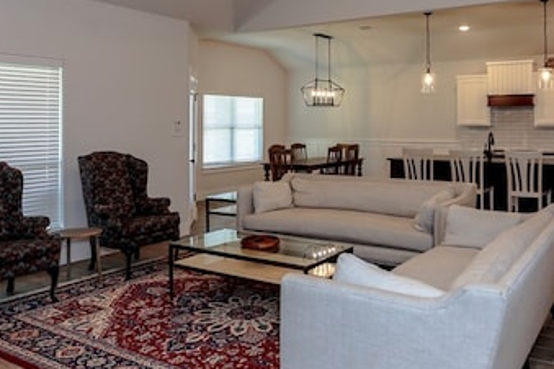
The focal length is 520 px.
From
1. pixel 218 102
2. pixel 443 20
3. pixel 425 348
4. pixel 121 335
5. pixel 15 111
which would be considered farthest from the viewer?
pixel 218 102

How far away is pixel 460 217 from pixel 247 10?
162 inches

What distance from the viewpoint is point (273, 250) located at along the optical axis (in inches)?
157

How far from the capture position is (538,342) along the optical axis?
3.26 metres

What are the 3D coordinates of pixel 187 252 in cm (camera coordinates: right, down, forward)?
(-72, 54, 448)

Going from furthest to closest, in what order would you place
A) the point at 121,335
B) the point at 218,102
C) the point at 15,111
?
the point at 218,102, the point at 15,111, the point at 121,335

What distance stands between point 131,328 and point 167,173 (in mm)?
3002

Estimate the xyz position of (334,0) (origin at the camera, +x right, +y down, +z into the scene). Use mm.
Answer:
(676, -2177, 5913)

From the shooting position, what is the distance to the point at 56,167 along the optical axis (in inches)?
214

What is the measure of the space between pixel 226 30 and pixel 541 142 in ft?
17.5

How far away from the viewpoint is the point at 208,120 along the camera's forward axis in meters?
9.08

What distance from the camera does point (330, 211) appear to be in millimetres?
5144

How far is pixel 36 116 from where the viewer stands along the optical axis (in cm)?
521

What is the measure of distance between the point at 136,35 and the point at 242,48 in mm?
3759

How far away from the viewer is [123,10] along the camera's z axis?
5.74 metres

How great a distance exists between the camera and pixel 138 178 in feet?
18.1

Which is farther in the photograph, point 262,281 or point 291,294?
point 262,281

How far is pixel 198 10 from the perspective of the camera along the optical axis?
6.24 metres

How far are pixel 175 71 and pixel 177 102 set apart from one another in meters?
0.38

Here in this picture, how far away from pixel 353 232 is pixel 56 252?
2400mm

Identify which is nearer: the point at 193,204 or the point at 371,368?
the point at 371,368

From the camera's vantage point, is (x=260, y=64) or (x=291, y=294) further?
(x=260, y=64)

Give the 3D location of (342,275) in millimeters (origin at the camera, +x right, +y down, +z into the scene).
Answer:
(292, 389, 2319)
